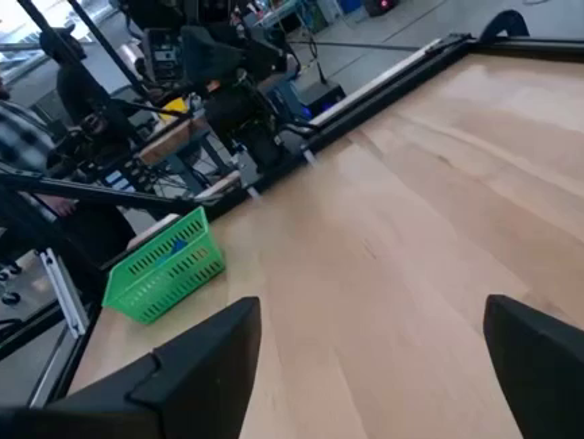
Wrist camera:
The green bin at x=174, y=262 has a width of 14.3 cm.
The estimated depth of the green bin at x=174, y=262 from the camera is 52.0 cm.
